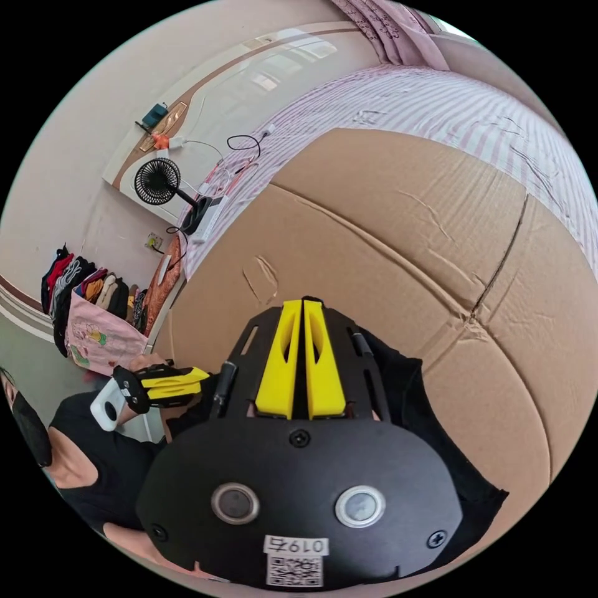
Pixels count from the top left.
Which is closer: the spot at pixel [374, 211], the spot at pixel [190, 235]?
The spot at pixel [374, 211].
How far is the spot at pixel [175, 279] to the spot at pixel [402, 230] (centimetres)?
106.5 centimeters.
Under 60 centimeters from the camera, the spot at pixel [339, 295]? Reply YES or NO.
YES.
